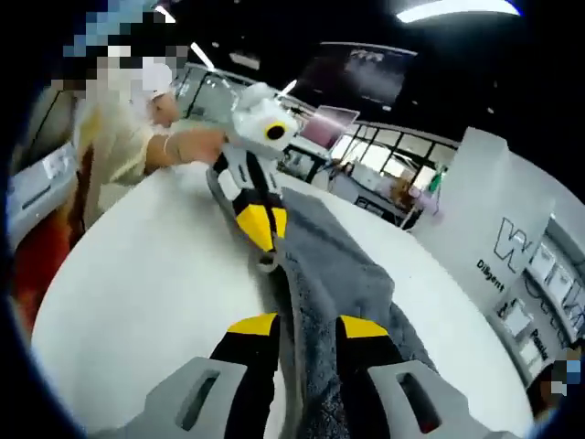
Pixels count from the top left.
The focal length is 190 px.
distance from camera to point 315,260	26.9 cm.
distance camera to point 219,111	457.6 cm.
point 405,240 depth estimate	81.1 cm.
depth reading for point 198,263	17.4 cm.
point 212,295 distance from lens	15.1 cm.
